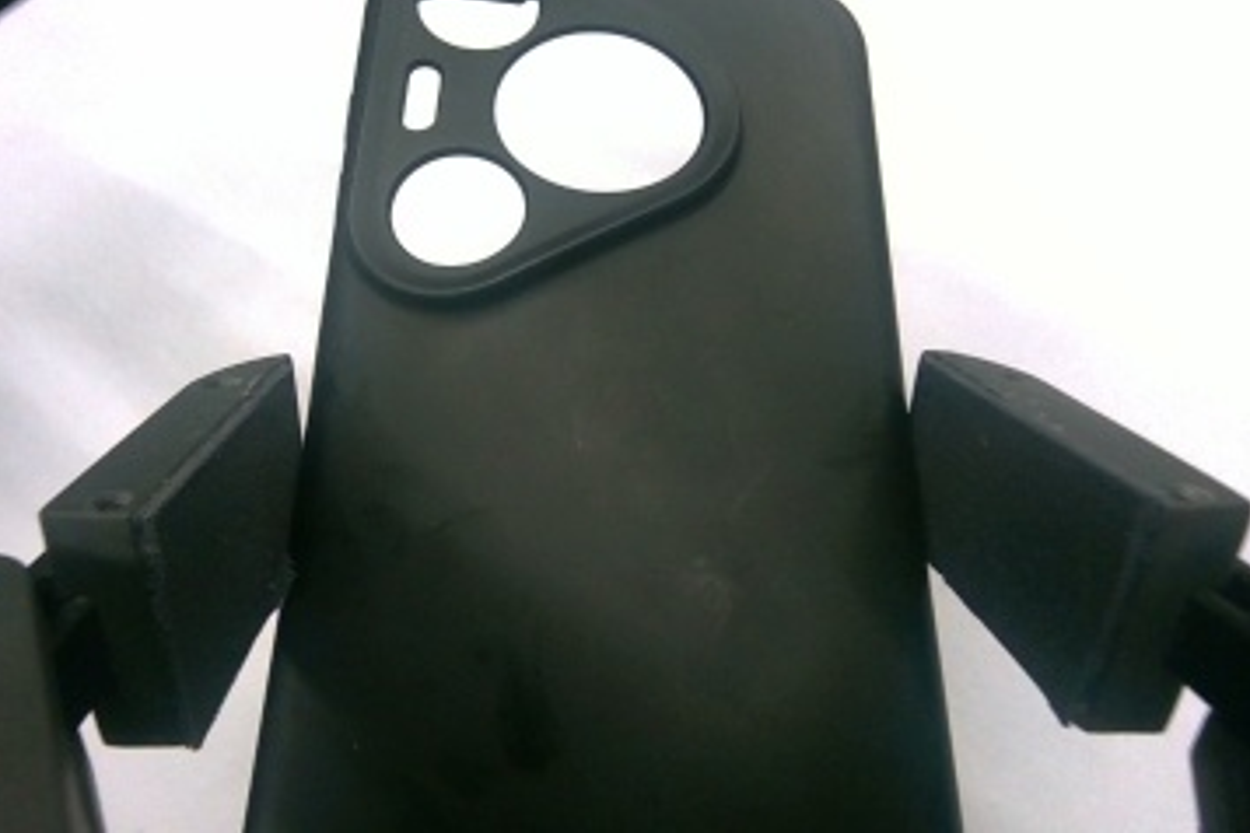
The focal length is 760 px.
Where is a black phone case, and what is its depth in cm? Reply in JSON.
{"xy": [607, 635], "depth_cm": 8.7}
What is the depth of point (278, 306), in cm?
23.9
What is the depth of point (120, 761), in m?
0.175
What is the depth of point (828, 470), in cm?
9.4
